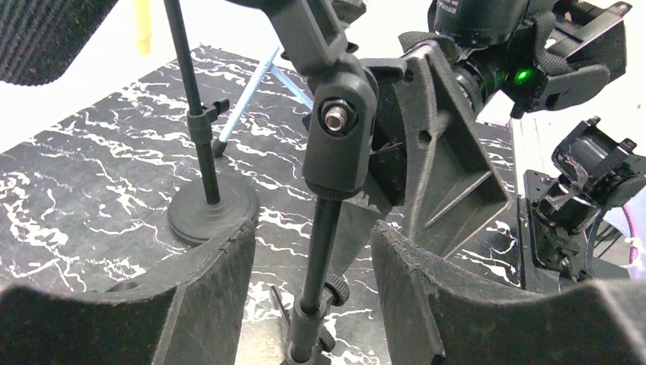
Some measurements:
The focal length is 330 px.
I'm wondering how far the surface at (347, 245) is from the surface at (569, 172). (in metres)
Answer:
roughly 0.341 metres
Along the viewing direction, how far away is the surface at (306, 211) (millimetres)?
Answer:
About 438 millimetres.
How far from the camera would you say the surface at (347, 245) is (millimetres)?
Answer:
I'd estimate 228 millimetres.
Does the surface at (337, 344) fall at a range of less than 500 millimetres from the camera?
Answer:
yes
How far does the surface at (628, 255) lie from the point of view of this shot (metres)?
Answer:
Approximately 0.442 metres.
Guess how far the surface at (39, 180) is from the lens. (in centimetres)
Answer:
Its depth is about 42.9 centimetres.
